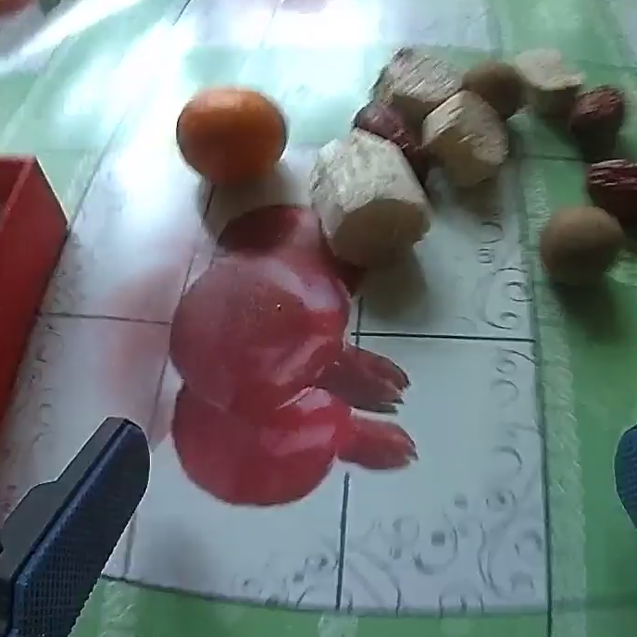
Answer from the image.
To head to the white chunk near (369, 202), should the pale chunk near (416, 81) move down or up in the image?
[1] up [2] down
2
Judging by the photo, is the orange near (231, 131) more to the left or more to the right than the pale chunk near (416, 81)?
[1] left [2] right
1
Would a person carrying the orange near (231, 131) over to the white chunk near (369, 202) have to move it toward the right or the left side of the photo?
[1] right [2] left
1
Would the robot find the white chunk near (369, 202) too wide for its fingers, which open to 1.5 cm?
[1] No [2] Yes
2
